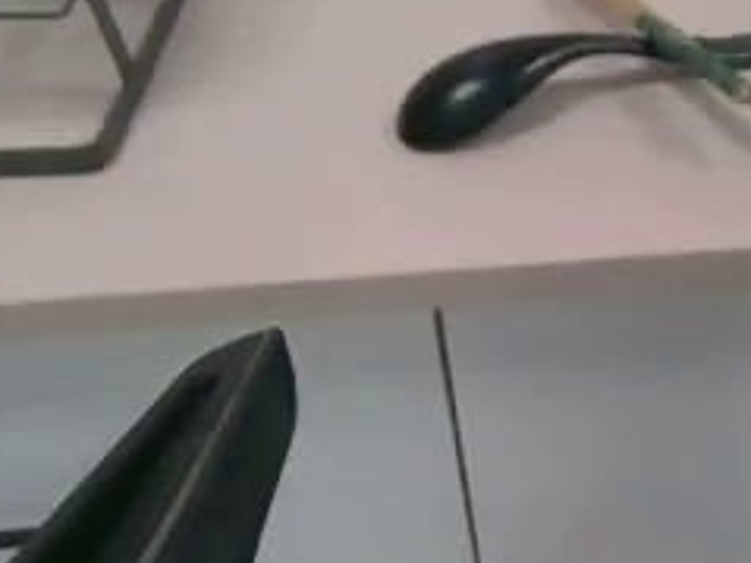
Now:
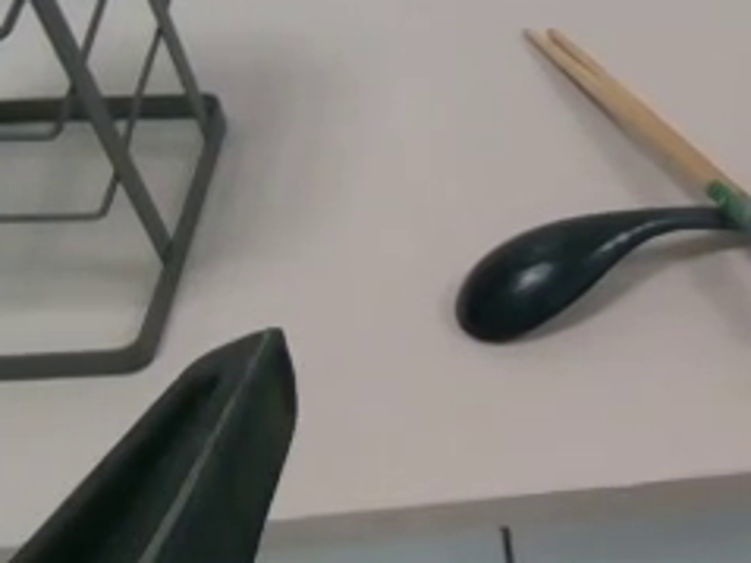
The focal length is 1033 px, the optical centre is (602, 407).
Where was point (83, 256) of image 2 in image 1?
[51, 81]
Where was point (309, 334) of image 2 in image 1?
[259, 144]
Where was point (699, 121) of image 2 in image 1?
out of view
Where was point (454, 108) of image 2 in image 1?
out of view
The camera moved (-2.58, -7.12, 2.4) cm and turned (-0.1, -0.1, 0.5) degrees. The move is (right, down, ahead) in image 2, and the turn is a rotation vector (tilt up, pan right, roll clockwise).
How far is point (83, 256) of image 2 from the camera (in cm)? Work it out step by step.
Same point in image 1: (51, 81)
Lens distortion: small
Corrected for the turn = (51, 81) rotated by (0.1, 0.1, -0.5) degrees = (50, 84)
Parallax in y = 84 - 256 = -172 px
Pixels from centre = 84 - 407 = -323 px
Depth = (focal length · move down - pixels from centre · move ahead) / parallax = (1033 · (-7.12) - (-323) · 2.4) / (-172) = (-7354.96 - (-775.2)) / (-172) = -6579.76 / (-172) = 38.3 cm
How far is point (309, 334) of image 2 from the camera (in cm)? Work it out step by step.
Same point in image 1: (259, 144)
Lens distortion: small
Corrected for the turn = (259, 144) rotated by (0.1, 0.1, -0.5) degrees = (259, 145)
Parallax in y = 145 - 334 = -189 px
Pixels from centre = 145 - 407 = -262 px
Depth = (focal length · move down - pixels from centre · move ahead) / parallax = (1033 · (-7.12) - (-262) · 2.4) / (-189) = (-7354.96 - (-628.8)) / (-189) = -6726.16 / (-189) = 35.6 cm
